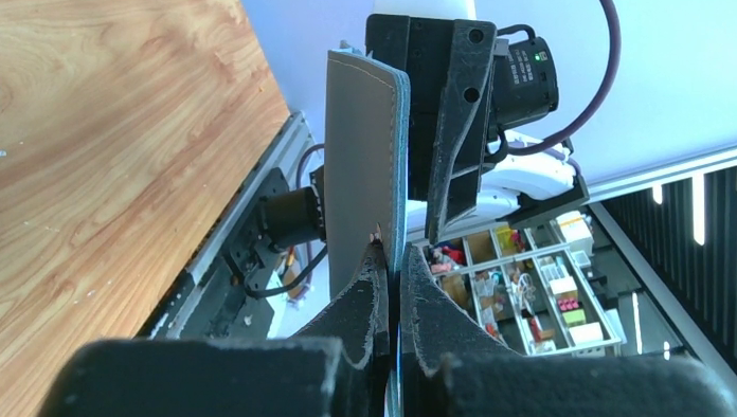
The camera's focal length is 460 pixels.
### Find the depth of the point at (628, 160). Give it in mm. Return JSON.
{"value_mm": 776}

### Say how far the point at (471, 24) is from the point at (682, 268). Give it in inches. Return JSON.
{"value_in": 192.9}

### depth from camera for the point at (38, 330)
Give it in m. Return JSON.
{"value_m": 0.260}

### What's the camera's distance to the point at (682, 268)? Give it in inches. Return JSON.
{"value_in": 161.9}

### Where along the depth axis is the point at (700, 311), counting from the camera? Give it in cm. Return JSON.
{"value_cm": 401.1}

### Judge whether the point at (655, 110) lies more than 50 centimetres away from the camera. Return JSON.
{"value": true}

